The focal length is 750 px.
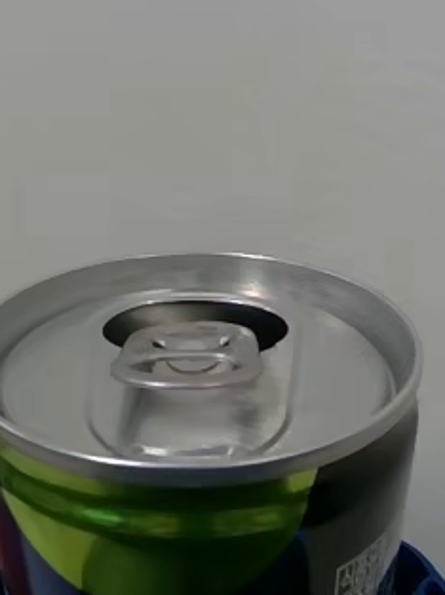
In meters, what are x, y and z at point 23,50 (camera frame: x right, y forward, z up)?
(-0.058, 0.218, 0.073)

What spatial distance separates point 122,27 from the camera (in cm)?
20.2

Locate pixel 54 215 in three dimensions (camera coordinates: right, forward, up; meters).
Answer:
(-0.052, 0.231, 0.025)

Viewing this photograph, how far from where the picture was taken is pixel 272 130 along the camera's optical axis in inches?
7.65

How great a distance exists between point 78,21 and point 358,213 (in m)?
0.09

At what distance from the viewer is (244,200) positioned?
203 mm

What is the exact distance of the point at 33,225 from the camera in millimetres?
236

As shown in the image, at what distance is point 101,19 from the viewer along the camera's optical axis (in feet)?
0.67

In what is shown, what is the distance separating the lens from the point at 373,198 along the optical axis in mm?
191

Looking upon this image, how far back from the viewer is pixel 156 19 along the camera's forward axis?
0.20 m

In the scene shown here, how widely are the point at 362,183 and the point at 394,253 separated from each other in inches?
0.77

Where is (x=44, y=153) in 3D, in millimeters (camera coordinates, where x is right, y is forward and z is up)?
(-54, 226, 44)

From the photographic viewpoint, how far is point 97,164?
0.22 m

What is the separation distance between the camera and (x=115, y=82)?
0.21 meters

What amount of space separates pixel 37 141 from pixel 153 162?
4.1 centimetres
